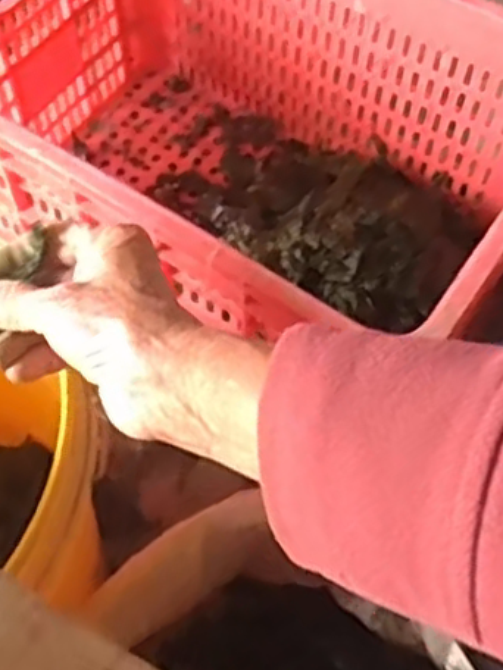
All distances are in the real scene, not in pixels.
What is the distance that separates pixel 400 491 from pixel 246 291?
1.168ft

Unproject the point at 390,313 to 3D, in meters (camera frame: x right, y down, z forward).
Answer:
(0.131, -0.021, 0.860)

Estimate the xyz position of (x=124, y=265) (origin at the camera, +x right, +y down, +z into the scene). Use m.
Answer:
(-0.057, -0.031, 0.403)

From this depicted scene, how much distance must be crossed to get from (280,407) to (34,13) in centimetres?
70.9

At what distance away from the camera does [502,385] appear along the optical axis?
1.052ft

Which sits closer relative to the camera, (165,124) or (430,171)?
(430,171)

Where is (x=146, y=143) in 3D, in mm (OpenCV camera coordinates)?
(-127, -232, 1083)

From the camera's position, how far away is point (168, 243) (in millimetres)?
681

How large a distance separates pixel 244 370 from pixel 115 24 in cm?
79.4

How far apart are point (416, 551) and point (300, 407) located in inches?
2.57

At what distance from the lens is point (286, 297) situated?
63.2 cm

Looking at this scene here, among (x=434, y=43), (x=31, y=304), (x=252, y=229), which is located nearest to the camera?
(x=31, y=304)

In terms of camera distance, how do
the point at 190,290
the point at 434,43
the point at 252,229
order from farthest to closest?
the point at 252,229, the point at 434,43, the point at 190,290

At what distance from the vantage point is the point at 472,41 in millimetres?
821

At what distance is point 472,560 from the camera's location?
1.025ft

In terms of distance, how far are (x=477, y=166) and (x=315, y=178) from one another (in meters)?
0.17

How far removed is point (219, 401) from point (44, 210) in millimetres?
502

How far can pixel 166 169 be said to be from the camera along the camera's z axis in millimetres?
1059

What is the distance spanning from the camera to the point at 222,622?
2.263 ft

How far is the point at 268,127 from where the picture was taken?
107.9 centimetres

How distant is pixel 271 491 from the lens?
1.167ft

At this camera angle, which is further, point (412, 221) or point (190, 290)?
point (412, 221)

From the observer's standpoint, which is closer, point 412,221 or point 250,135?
point 412,221
